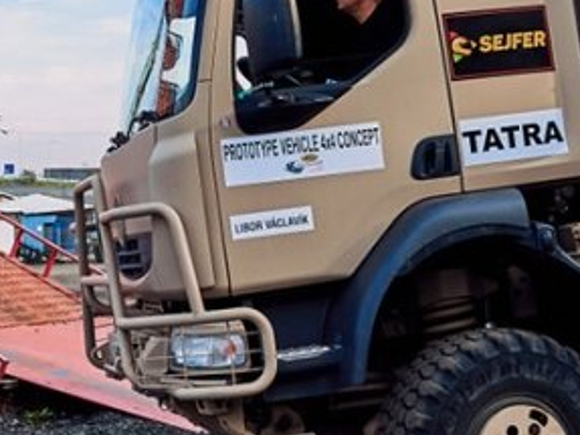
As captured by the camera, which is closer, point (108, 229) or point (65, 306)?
point (108, 229)

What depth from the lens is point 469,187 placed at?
22.1 ft

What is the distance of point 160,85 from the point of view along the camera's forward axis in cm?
684

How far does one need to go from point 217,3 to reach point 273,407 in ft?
6.37

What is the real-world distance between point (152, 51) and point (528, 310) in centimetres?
229

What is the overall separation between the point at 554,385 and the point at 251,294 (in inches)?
57.3

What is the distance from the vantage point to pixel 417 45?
6681 millimetres

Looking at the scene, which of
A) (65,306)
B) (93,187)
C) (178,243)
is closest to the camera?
(178,243)

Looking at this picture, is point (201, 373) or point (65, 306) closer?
point (201, 373)

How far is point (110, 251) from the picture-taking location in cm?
691

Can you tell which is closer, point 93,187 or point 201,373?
point 201,373

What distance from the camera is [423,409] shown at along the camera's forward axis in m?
6.42

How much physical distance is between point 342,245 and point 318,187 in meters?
0.29

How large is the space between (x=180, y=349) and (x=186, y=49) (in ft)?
4.59

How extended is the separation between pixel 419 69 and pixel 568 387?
1620 mm

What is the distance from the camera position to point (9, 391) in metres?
13.2

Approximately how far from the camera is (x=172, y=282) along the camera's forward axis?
6487 mm

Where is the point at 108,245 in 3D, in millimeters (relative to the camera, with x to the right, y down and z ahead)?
(-901, 140, 6930)

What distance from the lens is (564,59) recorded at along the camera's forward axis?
274 inches

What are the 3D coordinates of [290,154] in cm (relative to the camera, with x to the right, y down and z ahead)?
(0, -29, 646)

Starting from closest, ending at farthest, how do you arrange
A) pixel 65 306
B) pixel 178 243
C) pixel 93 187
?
pixel 178 243, pixel 93 187, pixel 65 306

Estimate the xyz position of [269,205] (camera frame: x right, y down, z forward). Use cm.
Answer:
(-9, -6, 647)

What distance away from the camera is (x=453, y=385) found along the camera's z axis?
647cm
